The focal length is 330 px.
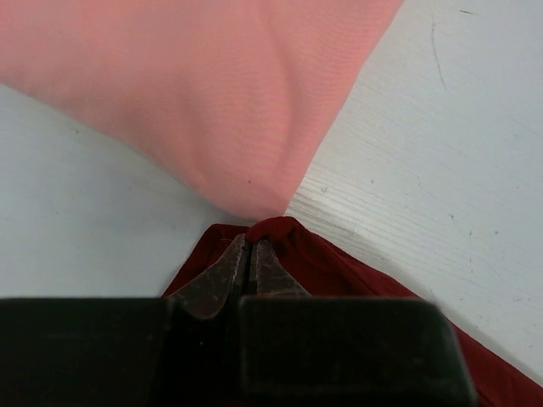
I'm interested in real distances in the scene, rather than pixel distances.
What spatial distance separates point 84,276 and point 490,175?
0.873 ft

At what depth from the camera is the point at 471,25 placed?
0.684ft

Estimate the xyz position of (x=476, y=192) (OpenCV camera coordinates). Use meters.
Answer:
(0.143, -0.009, 0.223)

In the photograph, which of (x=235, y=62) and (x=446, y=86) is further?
(x=446, y=86)

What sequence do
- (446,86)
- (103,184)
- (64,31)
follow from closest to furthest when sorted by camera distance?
1. (64,31)
2. (103,184)
3. (446,86)

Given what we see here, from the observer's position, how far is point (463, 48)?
8.25 inches

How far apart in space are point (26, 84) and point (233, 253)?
0.13 m

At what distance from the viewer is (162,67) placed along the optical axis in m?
0.15

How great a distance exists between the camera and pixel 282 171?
0.530 feet

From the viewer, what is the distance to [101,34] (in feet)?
0.48

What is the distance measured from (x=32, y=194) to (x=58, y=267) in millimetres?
43

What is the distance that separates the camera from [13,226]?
182 millimetres

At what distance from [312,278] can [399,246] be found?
6.7 centimetres

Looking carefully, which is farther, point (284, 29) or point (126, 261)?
point (126, 261)

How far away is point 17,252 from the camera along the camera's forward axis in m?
0.18

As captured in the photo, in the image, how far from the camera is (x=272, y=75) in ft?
0.52

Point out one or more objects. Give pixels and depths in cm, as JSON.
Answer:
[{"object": "salmon shirt", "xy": [212, 93], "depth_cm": 15.5}]

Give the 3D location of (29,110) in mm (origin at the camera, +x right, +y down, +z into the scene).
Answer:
(-126, -51, 176)
